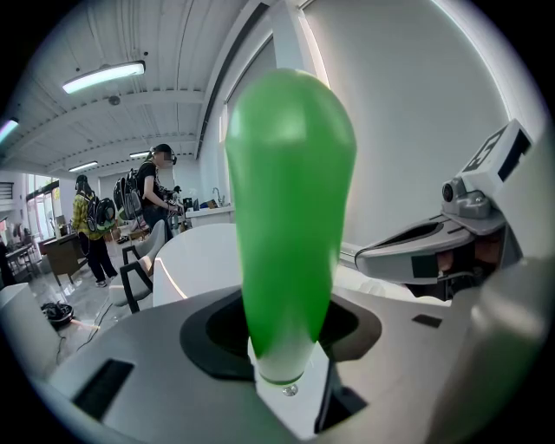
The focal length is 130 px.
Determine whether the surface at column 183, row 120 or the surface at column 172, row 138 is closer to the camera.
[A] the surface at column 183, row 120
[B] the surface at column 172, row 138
A
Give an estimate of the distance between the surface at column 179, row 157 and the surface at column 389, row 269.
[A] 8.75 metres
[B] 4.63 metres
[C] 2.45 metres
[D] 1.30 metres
B
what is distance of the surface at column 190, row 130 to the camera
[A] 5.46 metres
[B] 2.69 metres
B
